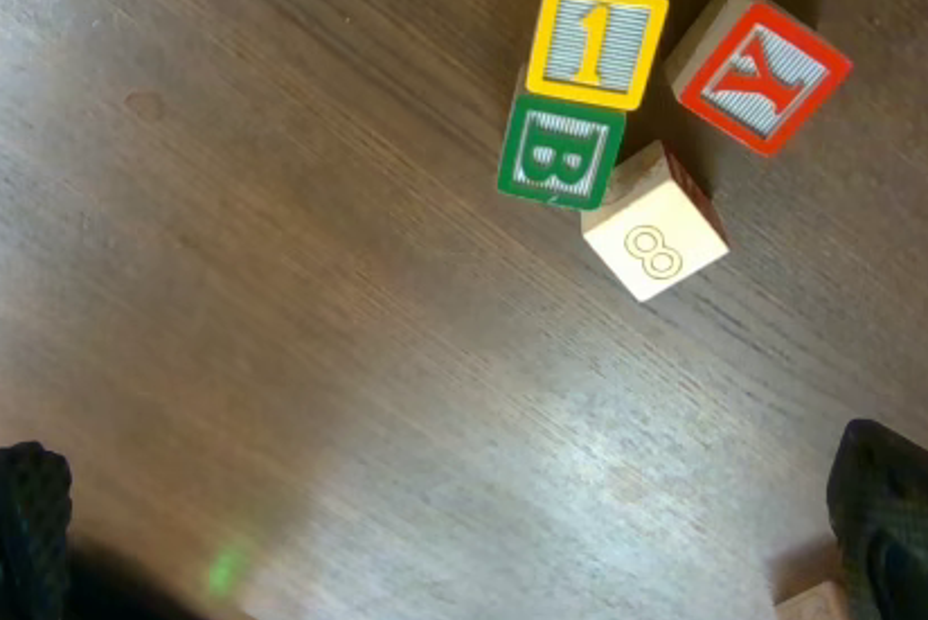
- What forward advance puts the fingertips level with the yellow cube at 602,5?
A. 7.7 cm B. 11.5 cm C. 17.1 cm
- B. 11.5 cm
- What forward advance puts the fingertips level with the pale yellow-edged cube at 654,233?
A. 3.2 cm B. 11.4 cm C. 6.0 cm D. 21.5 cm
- B. 11.4 cm
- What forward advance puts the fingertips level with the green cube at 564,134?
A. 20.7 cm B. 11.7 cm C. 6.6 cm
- B. 11.7 cm
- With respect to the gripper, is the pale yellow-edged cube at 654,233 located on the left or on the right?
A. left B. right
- B. right
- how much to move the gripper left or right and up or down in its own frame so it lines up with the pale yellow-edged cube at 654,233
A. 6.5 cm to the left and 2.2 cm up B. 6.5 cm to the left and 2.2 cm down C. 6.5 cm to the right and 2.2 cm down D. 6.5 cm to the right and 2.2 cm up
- C. 6.5 cm to the right and 2.2 cm down
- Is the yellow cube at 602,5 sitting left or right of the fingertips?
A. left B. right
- B. right
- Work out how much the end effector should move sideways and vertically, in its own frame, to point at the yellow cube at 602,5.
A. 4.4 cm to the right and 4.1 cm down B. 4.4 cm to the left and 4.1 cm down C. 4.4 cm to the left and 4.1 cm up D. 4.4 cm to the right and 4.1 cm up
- D. 4.4 cm to the right and 4.1 cm up
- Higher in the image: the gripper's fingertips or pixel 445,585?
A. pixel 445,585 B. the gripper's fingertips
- B. the gripper's fingertips
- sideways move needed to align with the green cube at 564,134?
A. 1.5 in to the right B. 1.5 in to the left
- A. 1.5 in to the right
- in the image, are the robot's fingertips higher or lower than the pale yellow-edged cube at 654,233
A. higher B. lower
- B. lower
